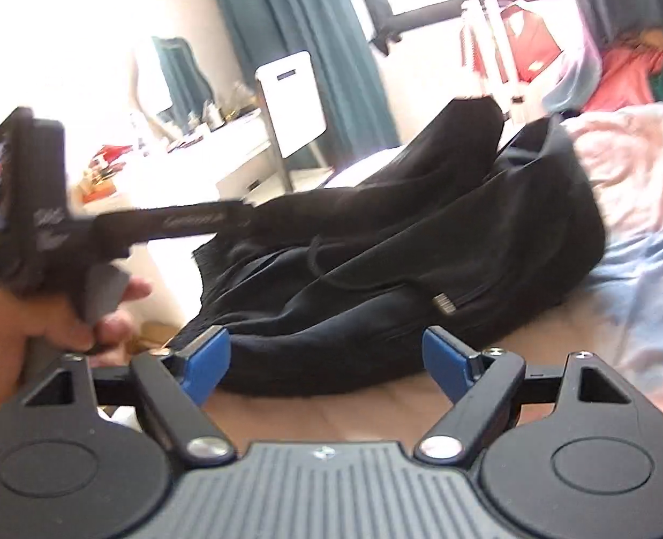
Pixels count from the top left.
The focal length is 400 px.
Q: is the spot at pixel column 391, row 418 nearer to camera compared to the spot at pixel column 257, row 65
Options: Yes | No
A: Yes
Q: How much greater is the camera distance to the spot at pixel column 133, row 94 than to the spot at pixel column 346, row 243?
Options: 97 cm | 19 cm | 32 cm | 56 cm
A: 97 cm
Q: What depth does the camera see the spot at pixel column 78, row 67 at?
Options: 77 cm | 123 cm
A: 123 cm
